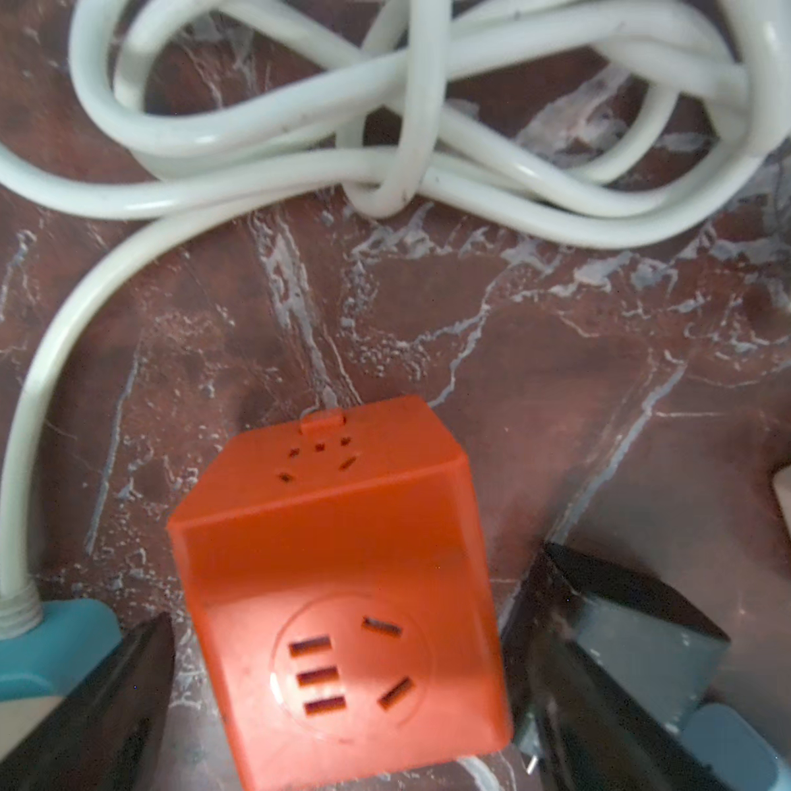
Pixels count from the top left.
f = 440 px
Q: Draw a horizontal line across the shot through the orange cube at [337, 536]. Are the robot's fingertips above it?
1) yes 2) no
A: 2
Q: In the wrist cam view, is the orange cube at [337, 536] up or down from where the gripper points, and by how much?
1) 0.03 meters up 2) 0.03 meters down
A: 1
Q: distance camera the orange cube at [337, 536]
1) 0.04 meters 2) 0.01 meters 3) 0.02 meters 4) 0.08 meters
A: 4
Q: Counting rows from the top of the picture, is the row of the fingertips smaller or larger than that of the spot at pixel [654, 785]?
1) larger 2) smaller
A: 2
